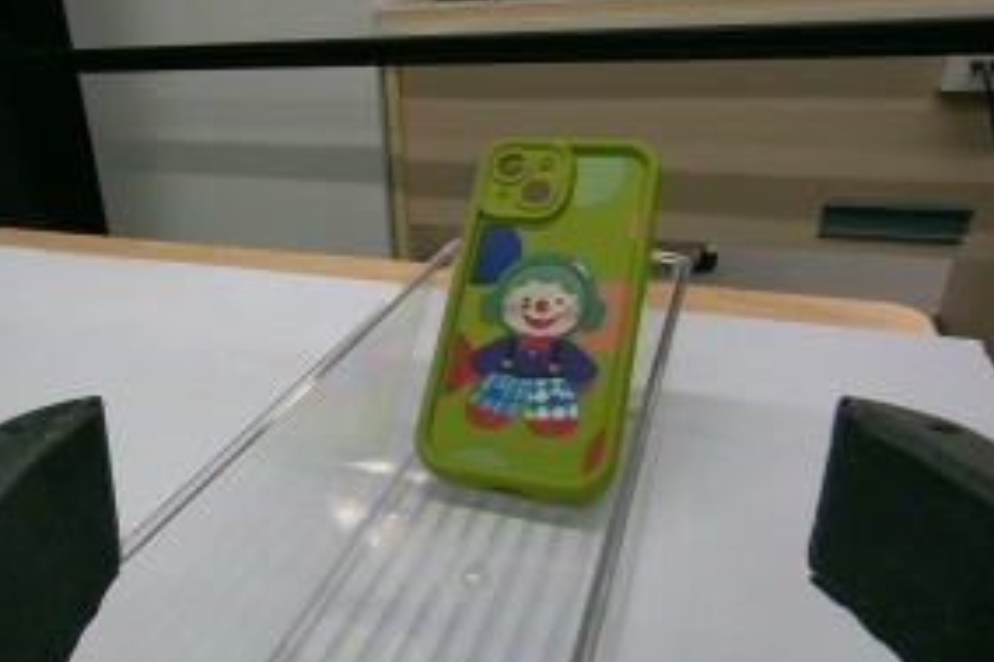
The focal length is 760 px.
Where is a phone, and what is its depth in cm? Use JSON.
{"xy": [537, 348], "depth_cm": 29.1}
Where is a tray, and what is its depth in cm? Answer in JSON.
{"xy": [355, 660], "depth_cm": 22.2}
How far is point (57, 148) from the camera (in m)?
1.57
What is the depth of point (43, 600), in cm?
7.7
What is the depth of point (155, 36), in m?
1.62
